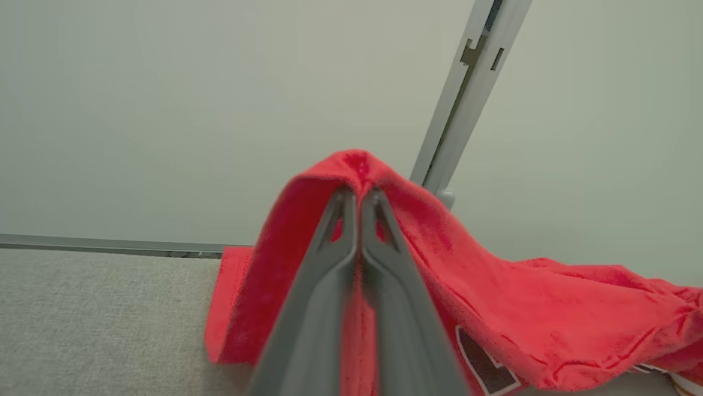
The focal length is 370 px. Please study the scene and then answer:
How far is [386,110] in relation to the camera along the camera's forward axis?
56.3 cm

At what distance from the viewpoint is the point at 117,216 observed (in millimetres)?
589

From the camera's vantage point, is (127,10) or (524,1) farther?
(524,1)

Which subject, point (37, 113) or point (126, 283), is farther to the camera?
point (37, 113)

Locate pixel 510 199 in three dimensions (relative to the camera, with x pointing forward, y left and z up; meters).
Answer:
(0.711, -0.305, -0.002)

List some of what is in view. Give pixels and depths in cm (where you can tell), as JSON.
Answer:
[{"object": "garment", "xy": [541, 312]}, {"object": "grey cushion", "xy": [16, 341], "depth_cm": 17.1}]

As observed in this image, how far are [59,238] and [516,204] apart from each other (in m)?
0.817

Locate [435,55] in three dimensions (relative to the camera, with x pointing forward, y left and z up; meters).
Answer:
(0.528, -0.123, 0.208)

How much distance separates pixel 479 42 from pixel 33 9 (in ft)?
1.922

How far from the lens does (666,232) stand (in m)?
0.834

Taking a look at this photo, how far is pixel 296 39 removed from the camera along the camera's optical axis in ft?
1.580

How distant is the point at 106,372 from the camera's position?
0.171m

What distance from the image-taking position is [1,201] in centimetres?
53.9

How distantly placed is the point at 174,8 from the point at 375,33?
0.259 m

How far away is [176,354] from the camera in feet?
0.618

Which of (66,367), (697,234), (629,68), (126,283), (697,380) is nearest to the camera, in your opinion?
(66,367)

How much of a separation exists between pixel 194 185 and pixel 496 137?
1.672 feet

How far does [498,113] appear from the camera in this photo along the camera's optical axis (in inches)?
23.71
